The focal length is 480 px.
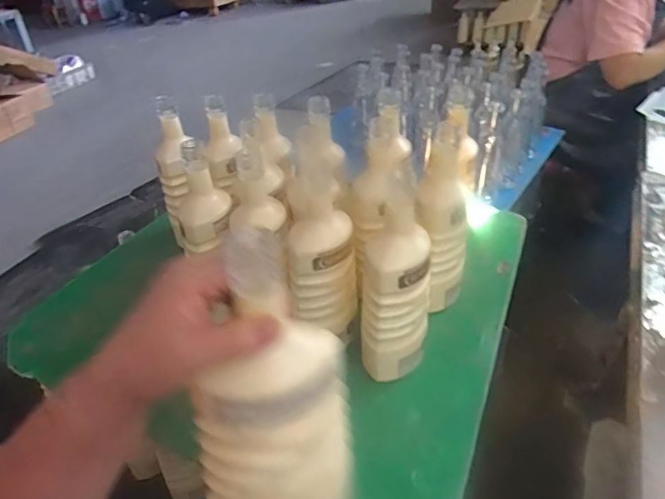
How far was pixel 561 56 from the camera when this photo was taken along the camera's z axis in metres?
1.602

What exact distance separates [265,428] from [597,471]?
0.617 metres

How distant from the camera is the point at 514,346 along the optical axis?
161.9 cm

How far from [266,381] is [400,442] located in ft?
1.023

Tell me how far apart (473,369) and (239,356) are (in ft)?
1.381

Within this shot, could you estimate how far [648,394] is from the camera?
0.608 meters

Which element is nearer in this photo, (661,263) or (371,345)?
(371,345)

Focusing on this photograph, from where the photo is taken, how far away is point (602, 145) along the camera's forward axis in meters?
1.733

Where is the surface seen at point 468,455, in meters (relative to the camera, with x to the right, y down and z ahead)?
(0.149, 0.226, 0.541)

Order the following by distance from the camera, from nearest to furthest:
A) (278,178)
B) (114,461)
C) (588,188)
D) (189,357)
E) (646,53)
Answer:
(189,357)
(114,461)
(278,178)
(646,53)
(588,188)

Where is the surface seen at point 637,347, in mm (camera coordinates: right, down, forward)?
(415, 134, 684)

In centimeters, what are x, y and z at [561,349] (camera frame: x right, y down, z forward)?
(71.1, 31.3, 155.0)

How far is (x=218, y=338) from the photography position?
28.2 centimetres

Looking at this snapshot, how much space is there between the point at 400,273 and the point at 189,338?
286 millimetres

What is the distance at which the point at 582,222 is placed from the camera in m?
1.895

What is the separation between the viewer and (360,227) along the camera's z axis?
673mm

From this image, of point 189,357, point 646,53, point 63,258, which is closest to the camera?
point 189,357

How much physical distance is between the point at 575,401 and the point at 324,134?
1.141m

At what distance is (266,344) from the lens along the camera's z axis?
284 millimetres

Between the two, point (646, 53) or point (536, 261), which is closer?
point (646, 53)

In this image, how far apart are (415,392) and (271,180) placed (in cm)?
34.3

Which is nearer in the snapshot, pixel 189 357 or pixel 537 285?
pixel 189 357

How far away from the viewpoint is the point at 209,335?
282mm
